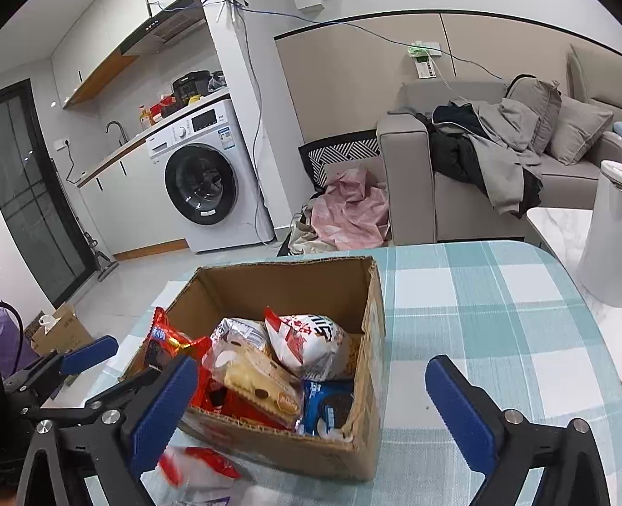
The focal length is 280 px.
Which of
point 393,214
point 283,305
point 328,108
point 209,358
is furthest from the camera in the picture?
point 328,108

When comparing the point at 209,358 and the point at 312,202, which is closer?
the point at 209,358

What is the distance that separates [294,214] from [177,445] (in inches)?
68.40

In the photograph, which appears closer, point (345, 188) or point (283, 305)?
point (283, 305)

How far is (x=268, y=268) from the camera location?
29.2 cm

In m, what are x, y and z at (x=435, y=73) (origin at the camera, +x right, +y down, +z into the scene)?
(0.763, -1.149, 1.359)

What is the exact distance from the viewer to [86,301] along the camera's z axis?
1.938m

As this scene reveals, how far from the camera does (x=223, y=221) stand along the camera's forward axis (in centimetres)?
192.3

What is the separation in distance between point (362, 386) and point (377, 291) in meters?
0.104

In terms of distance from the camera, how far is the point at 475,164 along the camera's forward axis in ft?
3.178

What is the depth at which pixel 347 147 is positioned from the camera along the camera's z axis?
1.892m

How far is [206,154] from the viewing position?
1587 mm

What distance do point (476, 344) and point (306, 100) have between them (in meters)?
1.957

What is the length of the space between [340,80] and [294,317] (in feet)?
6.158

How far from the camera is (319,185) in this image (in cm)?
212.5

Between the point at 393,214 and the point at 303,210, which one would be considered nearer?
the point at 393,214

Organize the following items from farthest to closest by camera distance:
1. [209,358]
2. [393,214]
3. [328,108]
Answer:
[328,108]
[393,214]
[209,358]

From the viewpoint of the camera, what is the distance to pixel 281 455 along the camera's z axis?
0.160 metres

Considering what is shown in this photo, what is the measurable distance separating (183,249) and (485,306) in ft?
7.583

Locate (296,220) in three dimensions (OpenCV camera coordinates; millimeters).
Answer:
(-95, -220, 1897)

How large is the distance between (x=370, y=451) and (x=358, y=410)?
0.055 m

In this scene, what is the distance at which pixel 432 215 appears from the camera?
1302mm

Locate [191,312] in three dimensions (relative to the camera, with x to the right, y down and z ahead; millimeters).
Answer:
(-140, 68, 301)
